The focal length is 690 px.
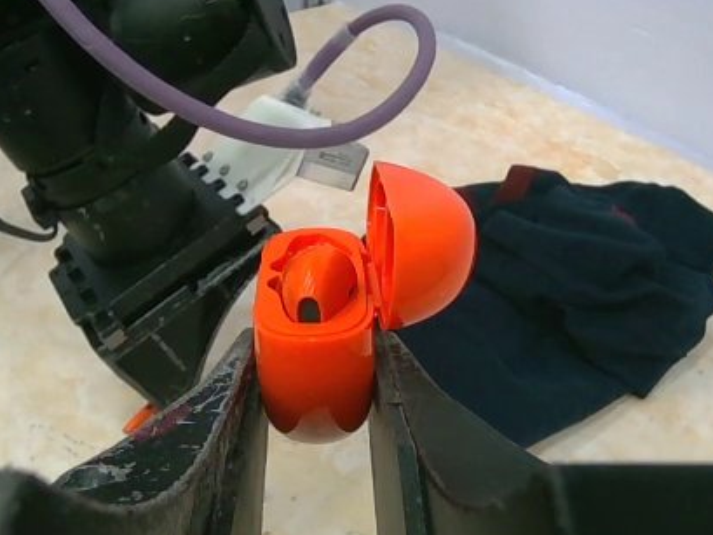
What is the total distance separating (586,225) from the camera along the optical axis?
403 millimetres

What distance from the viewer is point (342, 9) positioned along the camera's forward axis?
885mm

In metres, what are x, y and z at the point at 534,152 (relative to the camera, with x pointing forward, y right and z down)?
(0.624, 0.162, -0.105)

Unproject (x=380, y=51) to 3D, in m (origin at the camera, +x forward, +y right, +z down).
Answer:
(0.782, 0.028, -0.249)

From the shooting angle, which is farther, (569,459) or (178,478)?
(569,459)

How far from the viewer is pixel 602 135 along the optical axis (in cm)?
65.7

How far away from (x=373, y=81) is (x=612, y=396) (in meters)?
0.444

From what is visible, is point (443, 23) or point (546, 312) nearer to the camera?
point (546, 312)

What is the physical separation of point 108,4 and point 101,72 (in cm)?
3.0

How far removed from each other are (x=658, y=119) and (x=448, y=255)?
0.632 meters

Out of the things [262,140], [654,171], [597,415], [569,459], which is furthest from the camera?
[654,171]

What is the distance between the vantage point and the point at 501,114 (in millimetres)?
679

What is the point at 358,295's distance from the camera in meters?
0.114

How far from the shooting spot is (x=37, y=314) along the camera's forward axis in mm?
426

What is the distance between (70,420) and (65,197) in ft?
0.502

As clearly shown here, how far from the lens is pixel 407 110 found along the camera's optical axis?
0.670m

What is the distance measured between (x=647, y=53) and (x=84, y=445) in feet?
1.923

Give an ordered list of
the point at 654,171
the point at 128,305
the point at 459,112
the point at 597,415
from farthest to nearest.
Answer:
1. the point at 459,112
2. the point at 654,171
3. the point at 597,415
4. the point at 128,305

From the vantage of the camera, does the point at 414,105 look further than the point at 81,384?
Yes

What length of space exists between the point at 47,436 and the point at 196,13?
243 mm

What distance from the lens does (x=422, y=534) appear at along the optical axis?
2.86 inches

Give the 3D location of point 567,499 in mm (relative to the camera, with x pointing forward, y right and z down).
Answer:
(38, 12, 13)

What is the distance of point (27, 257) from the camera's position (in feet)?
1.534
